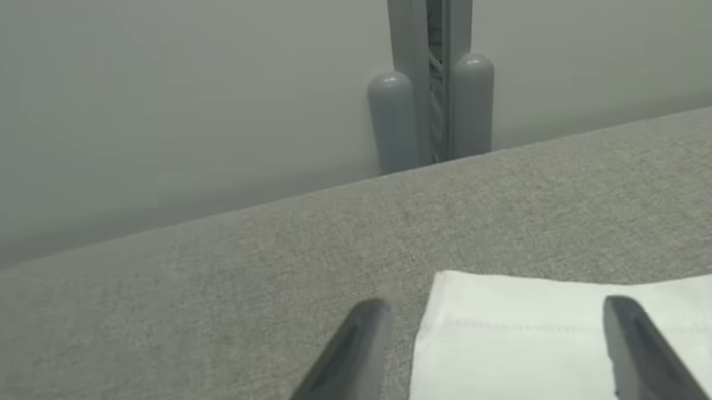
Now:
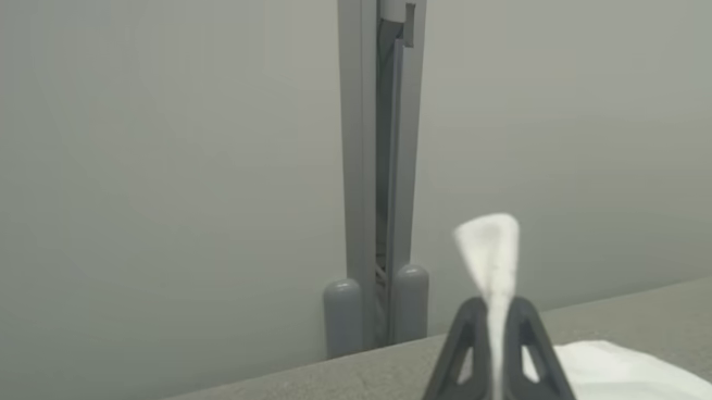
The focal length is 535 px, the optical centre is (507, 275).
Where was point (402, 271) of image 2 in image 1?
[462, 62]
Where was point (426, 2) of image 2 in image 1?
out of view
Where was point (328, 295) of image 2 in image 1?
[374, 91]
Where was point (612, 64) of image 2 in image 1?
out of view
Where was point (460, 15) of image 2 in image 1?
out of view
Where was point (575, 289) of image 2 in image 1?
[672, 90]
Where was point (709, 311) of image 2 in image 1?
out of view
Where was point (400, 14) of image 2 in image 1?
out of view
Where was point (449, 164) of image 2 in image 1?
out of view
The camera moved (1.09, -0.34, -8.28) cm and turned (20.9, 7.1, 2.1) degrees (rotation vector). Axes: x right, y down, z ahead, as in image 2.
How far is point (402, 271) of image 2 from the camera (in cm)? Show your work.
Same point in image 1: (462, 62)
Lens distortion: small
Without the rotation = (462, 62) rotated by (-20.9, -7.1, -2.1) degrees = (395, 269)
Parallax in x = 395 - 402 = -7 px, too small to triangulate
Estimated depth ≈ 60.1 cm
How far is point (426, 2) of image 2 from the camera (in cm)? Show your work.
Same point in image 1: out of view, so can't triangulate
Estimated depth ≈ 46.2 cm
